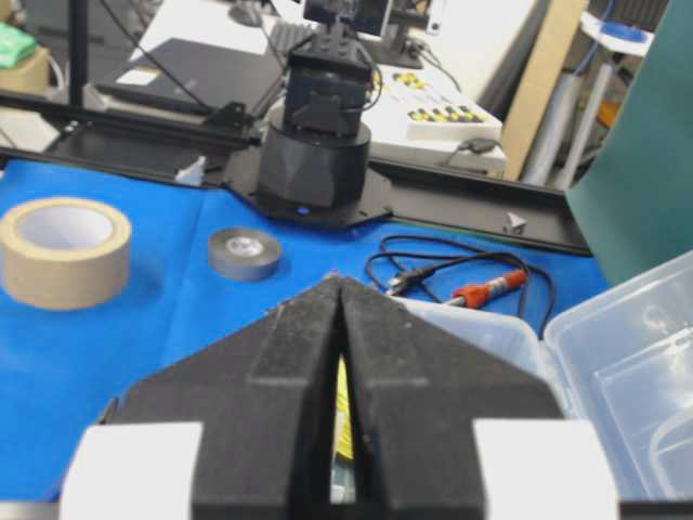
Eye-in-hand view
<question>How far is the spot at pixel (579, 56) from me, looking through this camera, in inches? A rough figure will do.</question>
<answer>108 inches</answer>
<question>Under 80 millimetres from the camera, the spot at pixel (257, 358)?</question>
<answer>no</answer>
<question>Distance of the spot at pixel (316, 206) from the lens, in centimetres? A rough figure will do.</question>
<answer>79 centimetres</answer>
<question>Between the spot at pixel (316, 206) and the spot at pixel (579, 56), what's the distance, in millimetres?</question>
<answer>2300 millimetres</answer>
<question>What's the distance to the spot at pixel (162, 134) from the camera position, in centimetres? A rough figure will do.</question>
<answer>91 centimetres</answer>
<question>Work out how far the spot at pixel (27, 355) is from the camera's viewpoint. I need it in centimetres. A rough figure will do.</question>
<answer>53 centimetres</answer>
